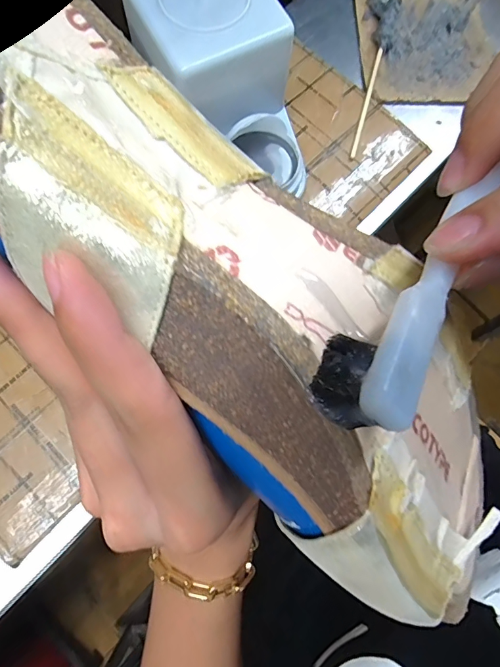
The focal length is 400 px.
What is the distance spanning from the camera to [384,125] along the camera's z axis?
389mm

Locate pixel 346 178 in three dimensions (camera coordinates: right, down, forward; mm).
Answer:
(88, -142, 371)

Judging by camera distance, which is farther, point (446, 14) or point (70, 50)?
point (446, 14)

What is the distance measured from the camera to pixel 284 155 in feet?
1.134

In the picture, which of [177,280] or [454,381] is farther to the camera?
[454,381]

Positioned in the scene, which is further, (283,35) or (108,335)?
(283,35)

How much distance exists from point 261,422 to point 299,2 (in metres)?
0.507

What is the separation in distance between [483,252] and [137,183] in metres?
0.089

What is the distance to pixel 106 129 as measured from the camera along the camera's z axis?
0.098 metres

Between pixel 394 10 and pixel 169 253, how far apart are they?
46.7 centimetres

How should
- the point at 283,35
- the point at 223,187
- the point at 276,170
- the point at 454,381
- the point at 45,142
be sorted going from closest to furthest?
the point at 45,142
the point at 223,187
the point at 454,381
the point at 283,35
the point at 276,170

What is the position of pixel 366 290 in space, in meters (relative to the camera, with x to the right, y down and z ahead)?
(0.034, -0.013, 0.119)

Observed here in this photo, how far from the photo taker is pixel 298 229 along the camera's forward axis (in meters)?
0.120

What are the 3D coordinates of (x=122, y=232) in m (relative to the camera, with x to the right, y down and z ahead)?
(-0.031, -0.024, 0.096)

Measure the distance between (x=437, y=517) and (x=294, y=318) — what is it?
7.8 cm

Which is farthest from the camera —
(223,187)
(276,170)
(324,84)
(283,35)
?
(324,84)

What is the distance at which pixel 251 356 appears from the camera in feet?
0.337

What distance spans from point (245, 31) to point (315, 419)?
29.8 cm

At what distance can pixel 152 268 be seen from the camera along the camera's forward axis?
0.098 m

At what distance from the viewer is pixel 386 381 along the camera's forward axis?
90 mm

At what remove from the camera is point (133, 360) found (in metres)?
0.097

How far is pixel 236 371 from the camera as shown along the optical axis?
0.340 ft

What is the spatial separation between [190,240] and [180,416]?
0.046 m
